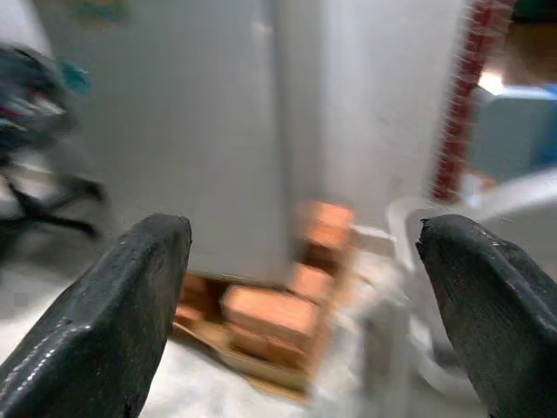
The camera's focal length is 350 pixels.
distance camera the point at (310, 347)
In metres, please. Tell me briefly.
Relative to the camera, the point at (310, 347) sits at a depth of 0.817m.
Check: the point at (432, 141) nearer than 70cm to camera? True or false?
false
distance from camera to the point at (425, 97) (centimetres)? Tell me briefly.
Along the camera's viewing axis, the point at (425, 97) is 87.4cm out.
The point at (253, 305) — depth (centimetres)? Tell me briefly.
The range from the camera to the point at (253, 305) is 82.6cm.
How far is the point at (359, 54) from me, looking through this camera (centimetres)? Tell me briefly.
Looking through the camera, the point at (359, 54) is about 87.6cm away.
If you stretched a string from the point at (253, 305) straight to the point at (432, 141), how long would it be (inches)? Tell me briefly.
Taking depth into account, the point at (253, 305) and the point at (432, 141) are 24.8in apart.
